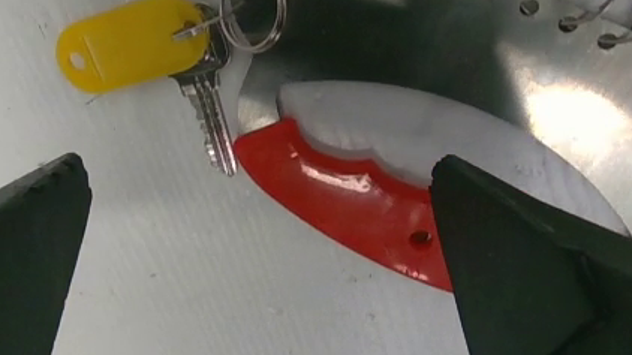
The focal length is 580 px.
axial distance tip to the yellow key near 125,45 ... 35 mm
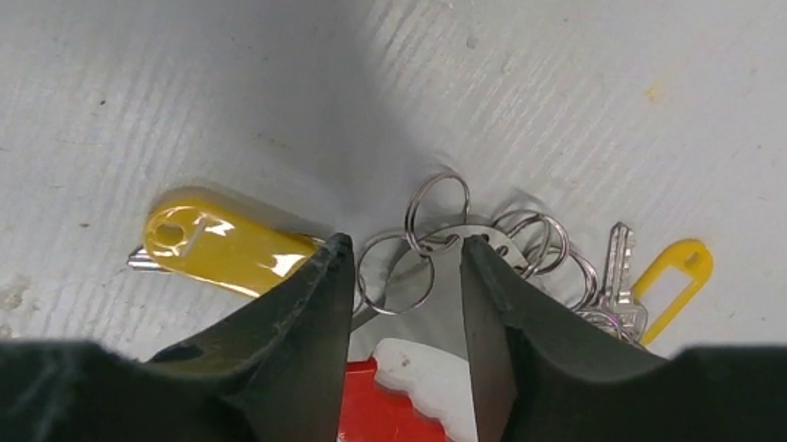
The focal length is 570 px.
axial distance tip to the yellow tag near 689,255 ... 27 mm
